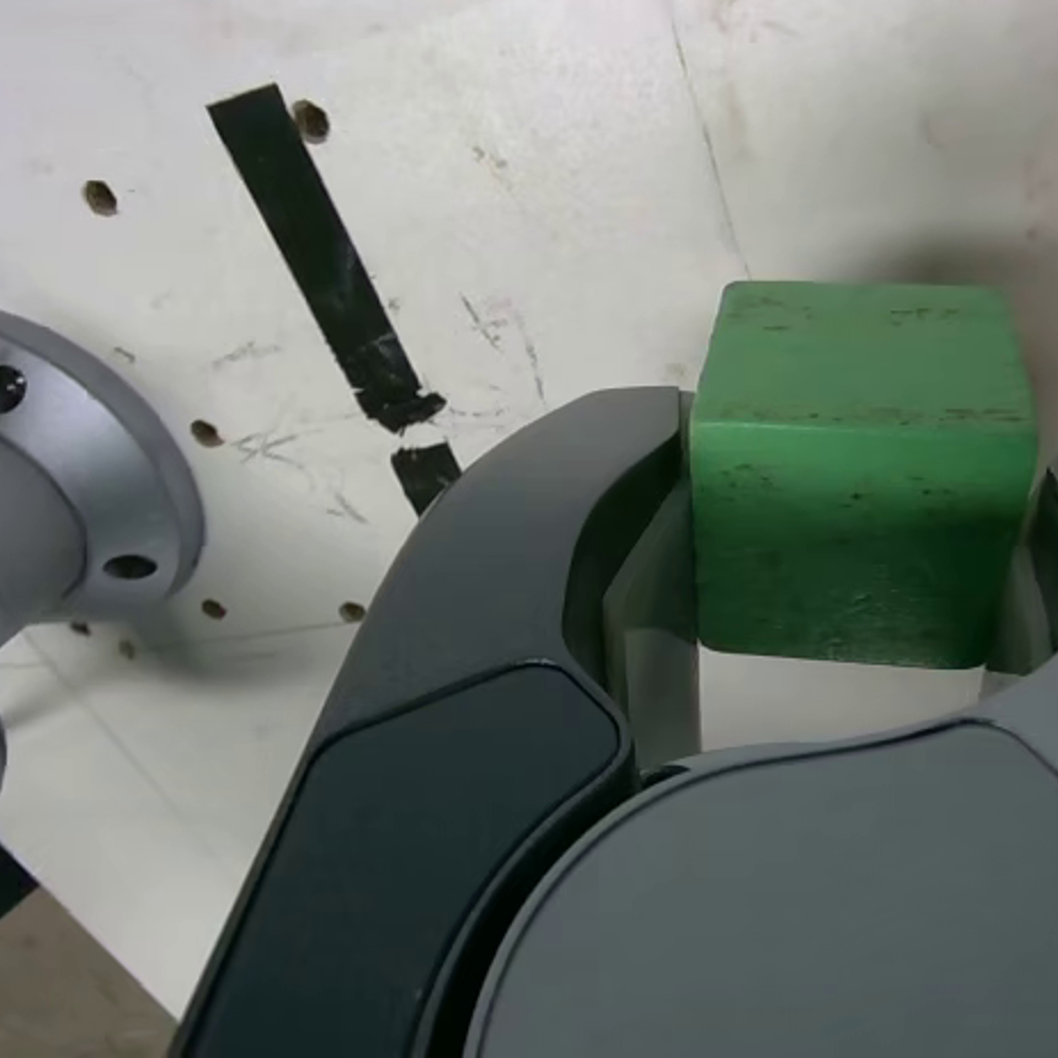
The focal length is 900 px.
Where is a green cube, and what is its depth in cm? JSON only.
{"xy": [867, 478], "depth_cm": 9.8}
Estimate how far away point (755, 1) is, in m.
0.178
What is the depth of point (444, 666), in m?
0.076
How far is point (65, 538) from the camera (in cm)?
25.3
